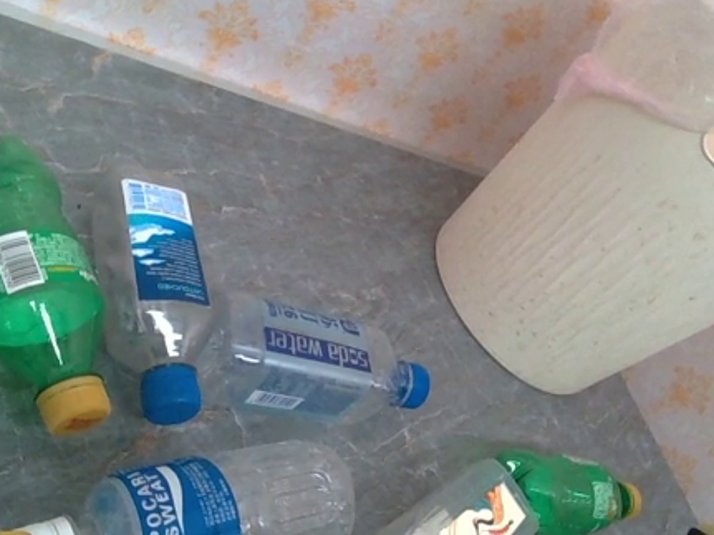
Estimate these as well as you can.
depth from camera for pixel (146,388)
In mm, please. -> Approximately 331 mm
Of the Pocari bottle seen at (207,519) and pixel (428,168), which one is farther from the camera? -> Pixel (428,168)
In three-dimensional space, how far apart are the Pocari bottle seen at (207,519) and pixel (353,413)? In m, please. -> Approximately 0.155 m
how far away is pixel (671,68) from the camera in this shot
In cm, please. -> Approximately 45.1 cm
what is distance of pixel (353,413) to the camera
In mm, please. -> Approximately 415 mm
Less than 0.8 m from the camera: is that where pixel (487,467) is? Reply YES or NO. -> YES
